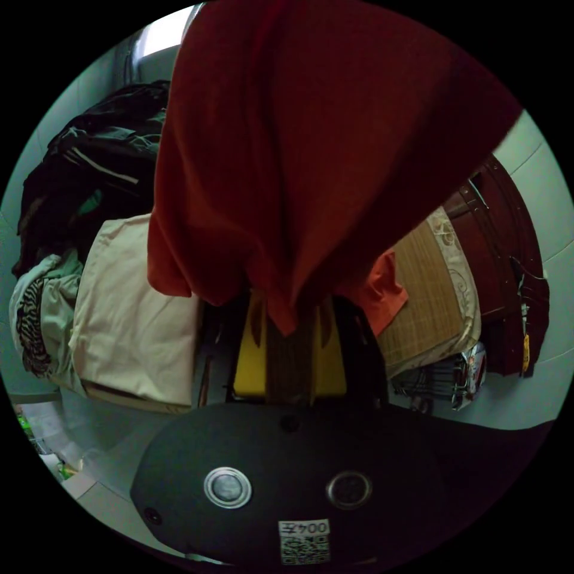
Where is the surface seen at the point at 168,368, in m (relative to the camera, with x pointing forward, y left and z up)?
(0.301, 0.270, -0.171)

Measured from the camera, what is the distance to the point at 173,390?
28.8cm

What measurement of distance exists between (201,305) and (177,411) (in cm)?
33.5

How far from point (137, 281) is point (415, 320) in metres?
0.996

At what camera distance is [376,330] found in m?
0.546

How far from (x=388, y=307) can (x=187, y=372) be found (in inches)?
27.13

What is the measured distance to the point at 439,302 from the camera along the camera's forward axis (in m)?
0.706

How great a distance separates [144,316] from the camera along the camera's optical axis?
0.310 meters

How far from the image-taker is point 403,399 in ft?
4.330

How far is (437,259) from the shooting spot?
81.6cm

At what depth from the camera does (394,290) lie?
0.619 metres

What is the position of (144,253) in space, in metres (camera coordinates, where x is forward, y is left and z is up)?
(0.339, 0.376, 0.100)

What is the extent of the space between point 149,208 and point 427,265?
4.462 ft

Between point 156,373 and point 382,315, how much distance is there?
72.3 centimetres

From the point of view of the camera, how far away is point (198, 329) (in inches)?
14.25

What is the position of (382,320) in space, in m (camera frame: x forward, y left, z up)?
(0.566, -0.353, -0.104)

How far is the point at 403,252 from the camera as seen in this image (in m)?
0.729

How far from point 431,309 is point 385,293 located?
14.25 inches
